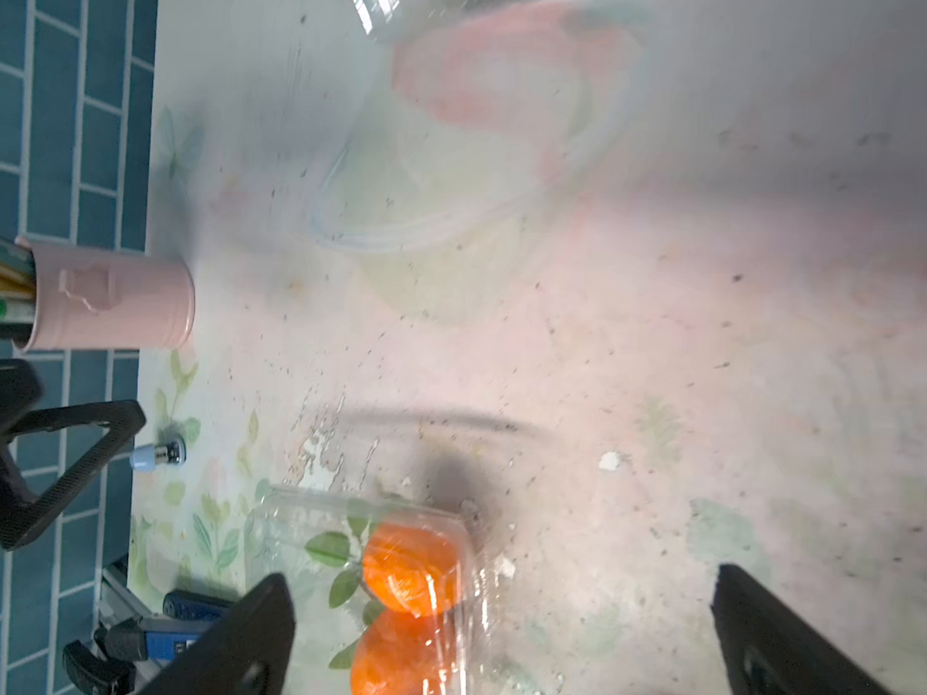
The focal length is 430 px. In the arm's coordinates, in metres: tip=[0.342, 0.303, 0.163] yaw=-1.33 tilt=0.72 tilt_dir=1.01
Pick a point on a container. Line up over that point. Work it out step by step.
Container: pixel (378, 565)
Where the gripper would land: (644, 456)
Gap right in the image ≈ -0.128 m
Gap up in the image ≈ -0.061 m
Image right, in the arm's axes = (cos(yaw), sin(yaw)) = (cos(-1.33), sin(-1.33)) = (0.238, -0.971)
Image up, in the arm's axes = (-sin(yaw), cos(yaw)) = (0.971, 0.238)
Move = gap right × image right + gap up × image up = -0.128 × (0.238, -0.971) + (-0.061) × (0.971, 0.238) = (-0.090, 0.110) m
Goal = tip + move = (0.342, 0.303) + (-0.090, 0.110) = (0.252, 0.413) m
Distance to move = √((-0.090)² + 0.110²) = 0.142 m
Lined up to begin with (within 0.02 m)? 0.142 ≥ 0.02, so no
